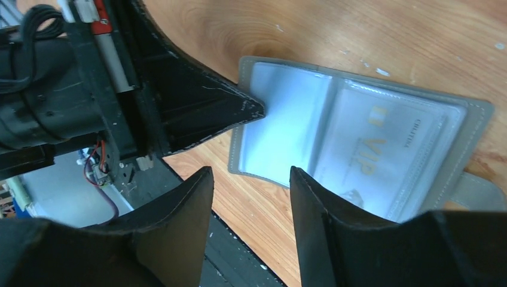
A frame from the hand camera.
> Say how far the tool tip is from the card holder located at <323, 113>.
7.6 cm
